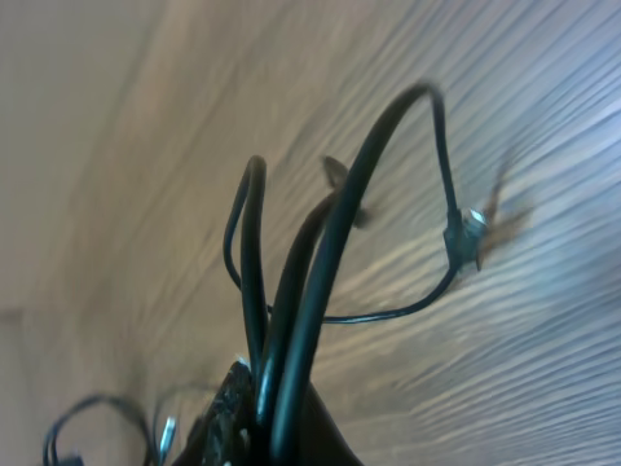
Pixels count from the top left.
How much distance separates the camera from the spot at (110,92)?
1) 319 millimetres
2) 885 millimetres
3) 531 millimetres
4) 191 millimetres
3)
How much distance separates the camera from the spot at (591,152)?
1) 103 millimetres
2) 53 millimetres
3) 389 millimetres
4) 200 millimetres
4)
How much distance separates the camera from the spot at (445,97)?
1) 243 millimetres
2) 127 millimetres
1)
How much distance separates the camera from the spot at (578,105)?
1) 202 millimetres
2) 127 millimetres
1)
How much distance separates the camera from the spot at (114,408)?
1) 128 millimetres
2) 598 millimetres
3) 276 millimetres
2)
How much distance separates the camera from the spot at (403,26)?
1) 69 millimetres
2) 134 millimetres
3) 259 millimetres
3)
